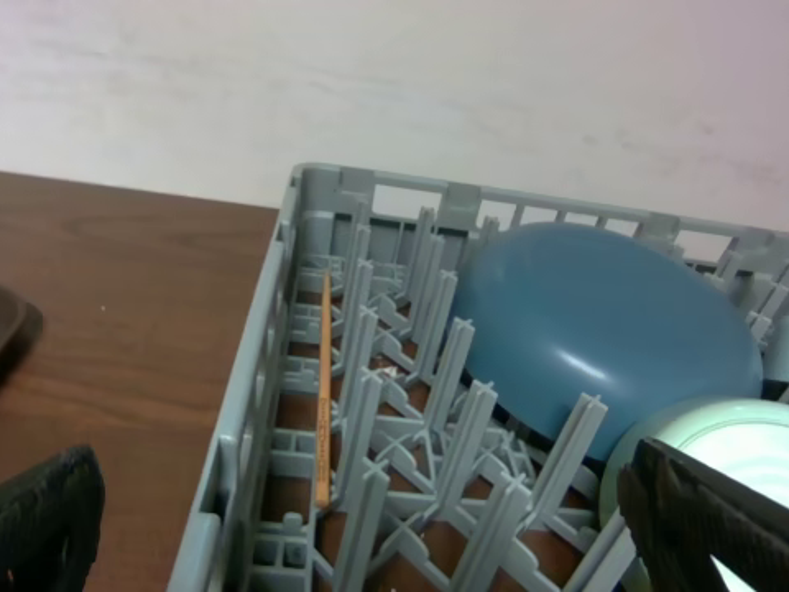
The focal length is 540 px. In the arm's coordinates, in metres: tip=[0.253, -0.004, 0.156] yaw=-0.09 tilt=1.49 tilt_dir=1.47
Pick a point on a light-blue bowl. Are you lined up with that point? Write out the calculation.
Light-blue bowl: pixel (605, 323)
Where the gripper would land, going straight down: below the picture
Gap right in the picture ≈ 0.149 m
Gap up in the picture ≈ 0.186 m
Picture right, in the arm's axes = (cos(yaw), sin(yaw)) = (cos(-0.09), sin(-0.09)) = (0.996, -0.090)
Picture up, in the arm's axes = (-sin(yaw), cos(yaw)) = (0.090, 0.996)
Move = gap right × picture right + gap up × picture up = 0.149 × (0.996, -0.090) + 0.186 × (0.090, 0.996) = (0.165, 0.172) m
Goal = tip + move = (0.253, -0.004) + (0.165, 0.172) = (0.418, 0.168) m
Length of the move = √(0.165² + 0.172²) = 0.238 m
Lined up (within 0.02 m)? 0.238 ≥ 0.02, so no
